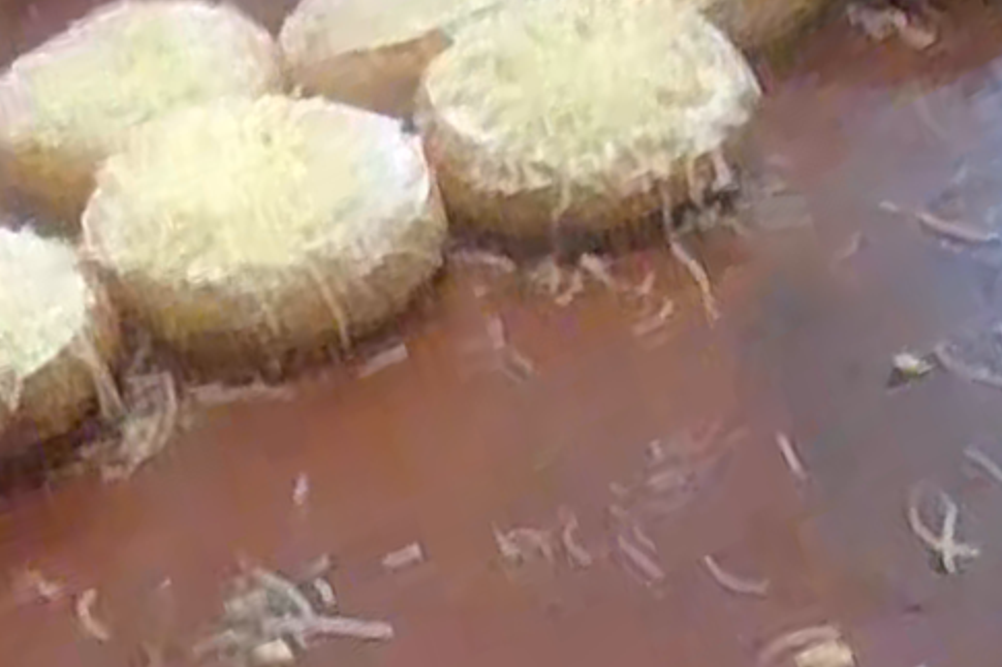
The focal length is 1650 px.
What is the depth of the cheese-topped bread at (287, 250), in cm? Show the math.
Endpoints: (79, 232), (449, 232)
True span ≈ 10.5 cm
Span in the image = 449 - 79 = 370 px
Depth = focal length · true span / span in the image = 1650 · 10.5 / 370 = 46.8 cm
